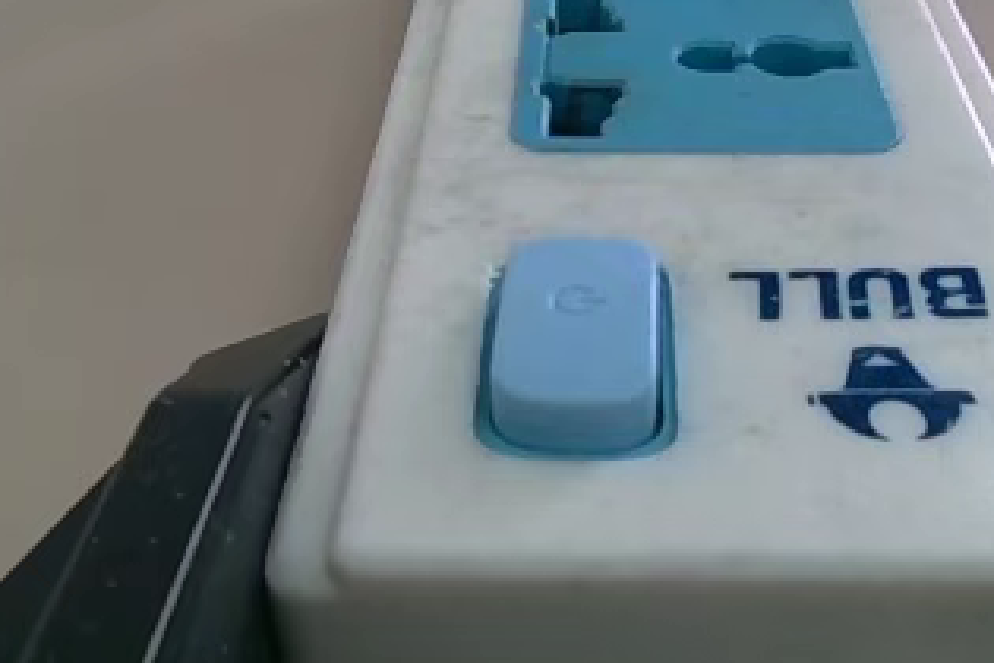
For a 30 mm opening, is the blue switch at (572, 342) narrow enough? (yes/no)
yes
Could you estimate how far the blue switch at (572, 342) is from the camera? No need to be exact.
approx. 82 mm
